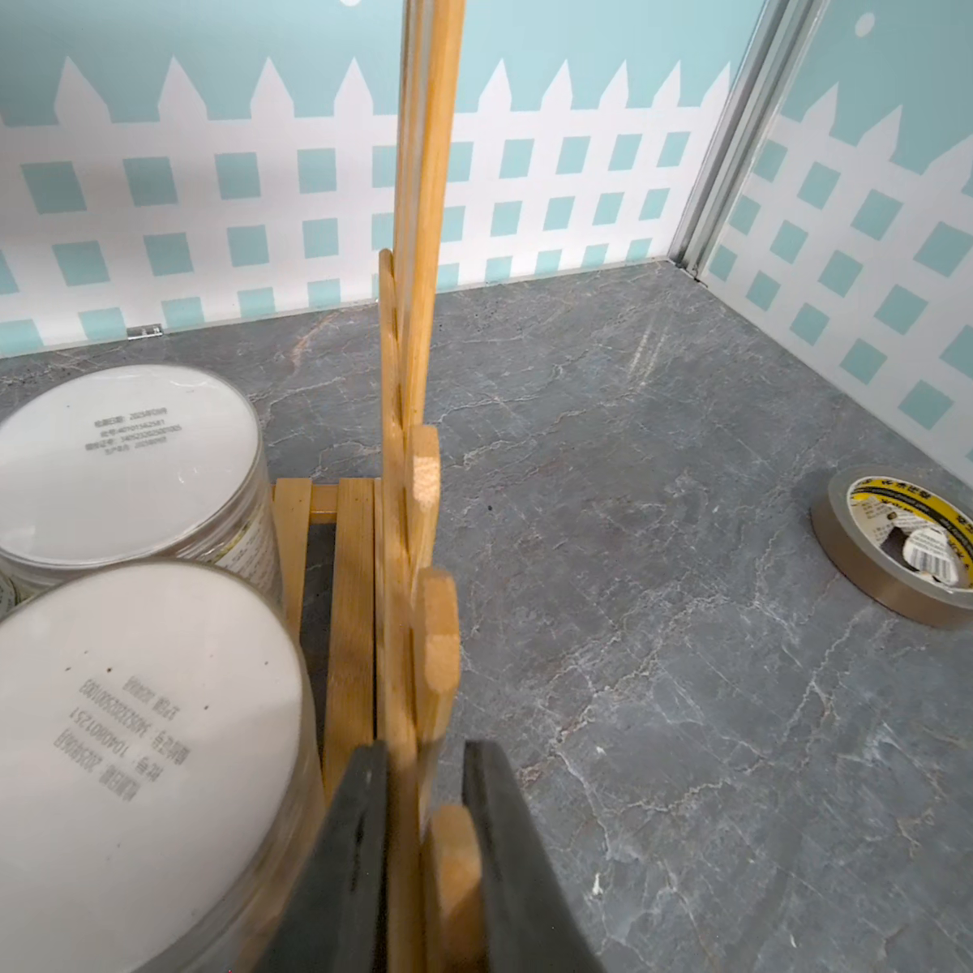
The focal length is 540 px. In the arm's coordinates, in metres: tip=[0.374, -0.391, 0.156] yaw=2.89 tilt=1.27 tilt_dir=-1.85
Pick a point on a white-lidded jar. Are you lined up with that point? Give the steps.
White-lidded jar: at (124, 471)
Going straight down, the gripper lands at: (422, 778)
Offset right in the picture ≈ -0.089 m
Offset up in the picture ≈ 0.086 m
Picture right, in the arm's axes = (cos(yaw), sin(yaw)) = (cos(2.89), sin(2.89)) = (-0.969, 0.249)
Picture up, in the arm's axes = (-sin(yaw), cos(yaw)) = (-0.249, -0.969)
Move = offset right × picture right + offset up × picture up = -0.089 × (-0.969, 0.249) + 0.086 × (-0.249, -0.969) = (0.065, -0.105) m
Goal = tip + move = (0.374, -0.391) + (0.065, -0.105) = (0.439, -0.496) m
Length of the move = √(0.065² + (-0.105)²) = 0.123 m
Lined up (within 0.02 m)? 0.123 ≥ 0.02, so no
